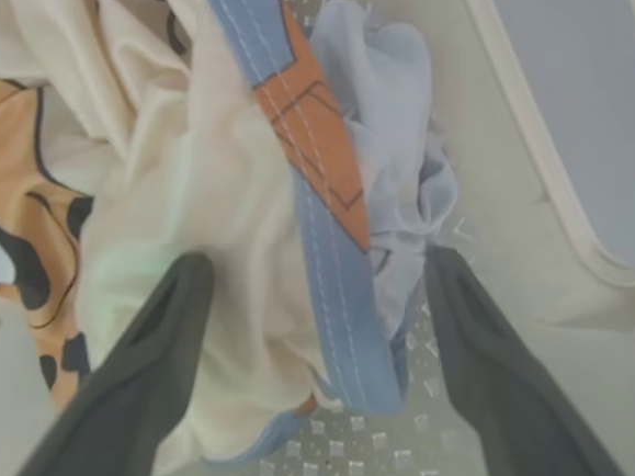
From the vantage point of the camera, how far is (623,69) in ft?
0.790

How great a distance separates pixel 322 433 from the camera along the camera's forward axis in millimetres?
203

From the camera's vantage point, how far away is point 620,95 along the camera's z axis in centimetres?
23.7

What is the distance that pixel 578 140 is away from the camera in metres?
0.228
